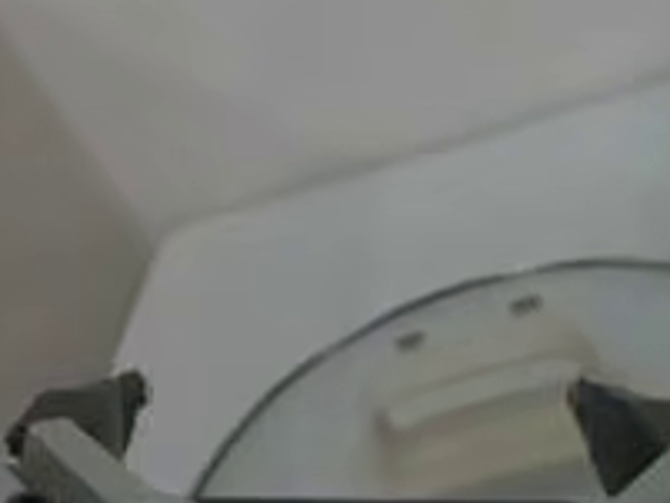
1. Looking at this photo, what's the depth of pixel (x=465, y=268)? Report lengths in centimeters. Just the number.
55.7
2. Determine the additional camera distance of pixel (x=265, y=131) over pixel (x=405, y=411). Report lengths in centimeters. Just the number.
28.9
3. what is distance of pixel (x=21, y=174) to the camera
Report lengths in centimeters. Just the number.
72.6
